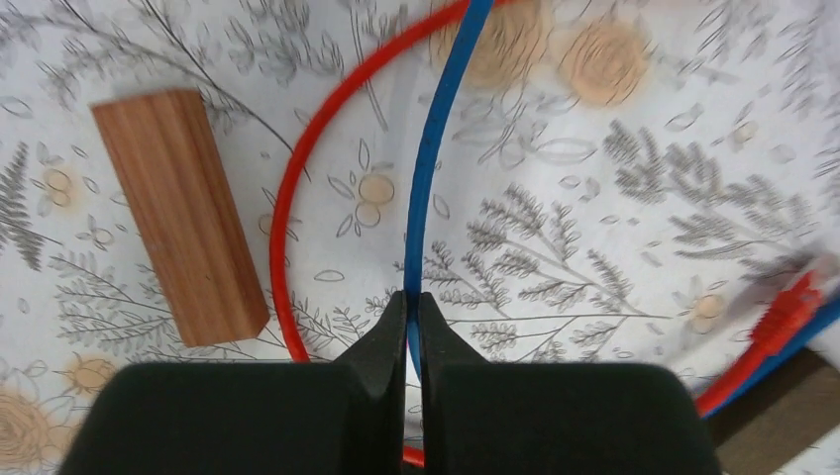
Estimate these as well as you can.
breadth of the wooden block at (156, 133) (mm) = 32
